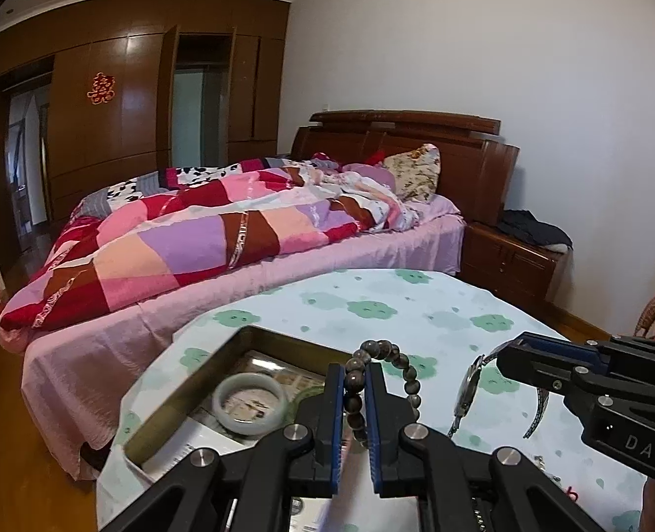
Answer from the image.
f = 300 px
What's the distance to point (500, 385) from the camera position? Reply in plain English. The camera sees point (500, 385) at a depth of 28.9 centimetres.
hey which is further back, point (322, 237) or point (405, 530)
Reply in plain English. Of point (322, 237) and point (405, 530), the camera is farther from point (322, 237).
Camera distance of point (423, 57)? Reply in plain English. Seen from the camera, point (423, 57) lies at a depth of 173.9 centimetres.
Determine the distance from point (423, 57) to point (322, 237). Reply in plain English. The Euclidean distance from point (423, 57) to point (322, 237) measures 171.9 centimetres.
